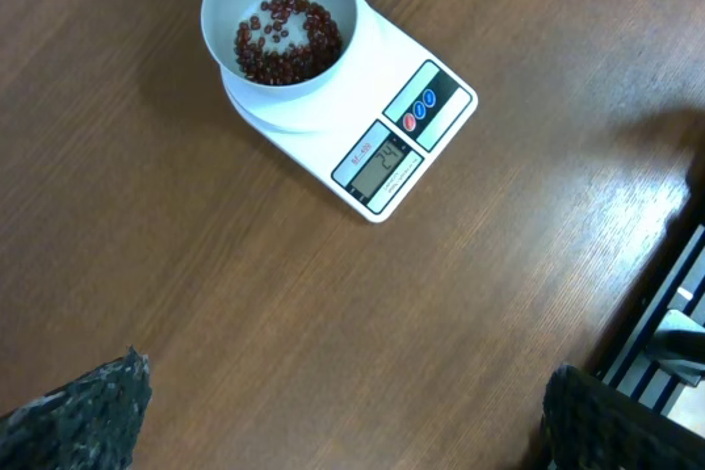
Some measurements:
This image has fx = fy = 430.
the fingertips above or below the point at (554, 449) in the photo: Above.
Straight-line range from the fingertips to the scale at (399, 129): 31.5 centimetres.
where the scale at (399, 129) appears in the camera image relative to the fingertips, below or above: Above.
